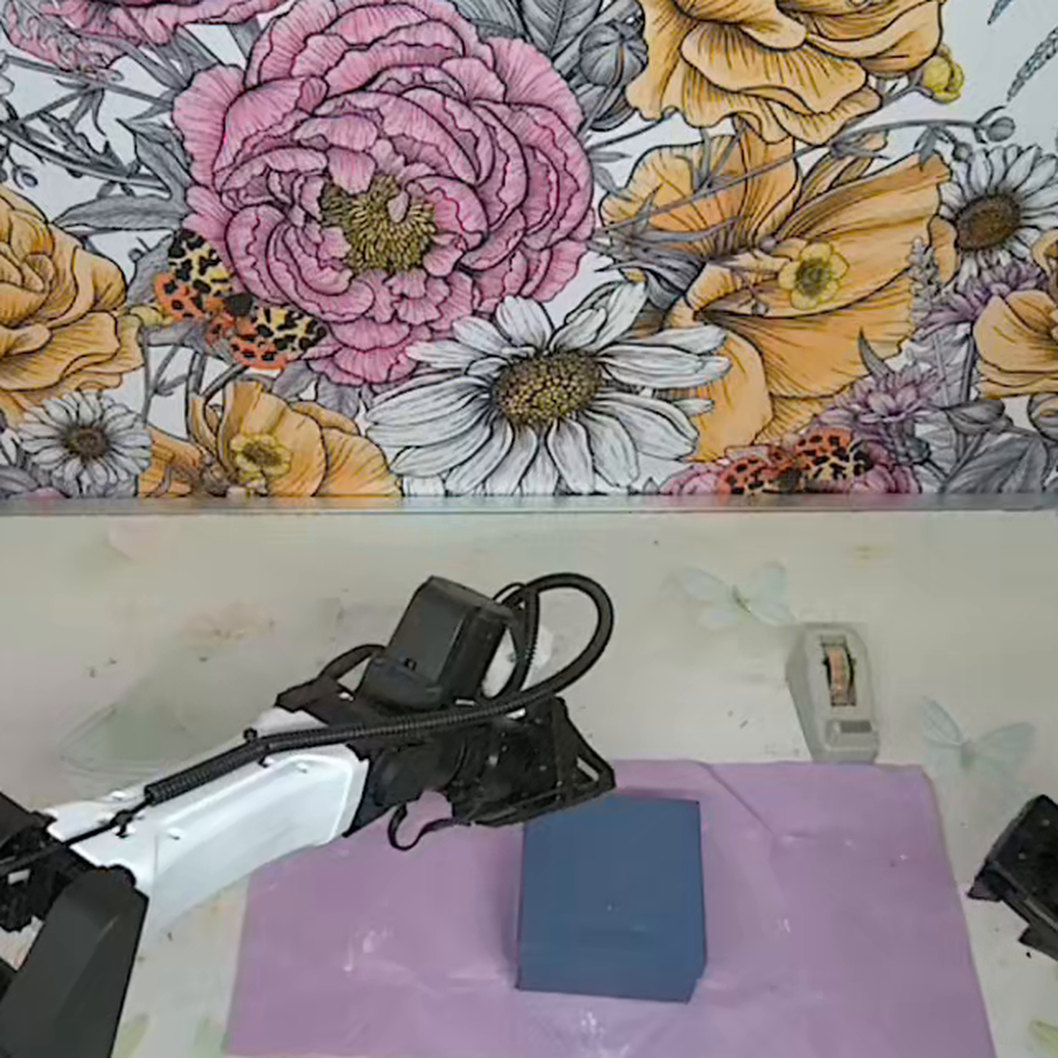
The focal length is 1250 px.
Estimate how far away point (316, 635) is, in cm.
114.8
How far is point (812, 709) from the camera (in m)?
1.060
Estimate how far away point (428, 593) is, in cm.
72.7
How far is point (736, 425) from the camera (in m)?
1.207
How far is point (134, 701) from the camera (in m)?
1.083
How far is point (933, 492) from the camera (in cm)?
129.6
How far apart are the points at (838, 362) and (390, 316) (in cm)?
41.9
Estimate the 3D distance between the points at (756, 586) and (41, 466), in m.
0.720
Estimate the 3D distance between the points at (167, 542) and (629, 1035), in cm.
64.5
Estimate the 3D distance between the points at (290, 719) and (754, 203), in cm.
65.2
